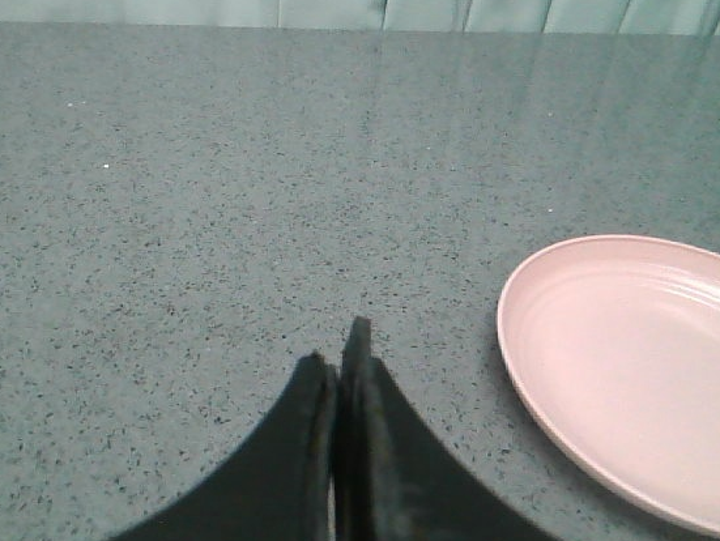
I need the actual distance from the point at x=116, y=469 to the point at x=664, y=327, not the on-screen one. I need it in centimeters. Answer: 29.9 cm
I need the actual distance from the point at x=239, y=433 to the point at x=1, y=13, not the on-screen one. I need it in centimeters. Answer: 55.7 cm
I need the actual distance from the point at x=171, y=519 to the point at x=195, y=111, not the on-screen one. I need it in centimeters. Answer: 50.2 cm
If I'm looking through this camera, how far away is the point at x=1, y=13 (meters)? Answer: 0.631 m
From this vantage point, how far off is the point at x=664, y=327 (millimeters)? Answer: 373 mm
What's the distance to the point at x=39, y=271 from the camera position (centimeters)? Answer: 36.9 cm
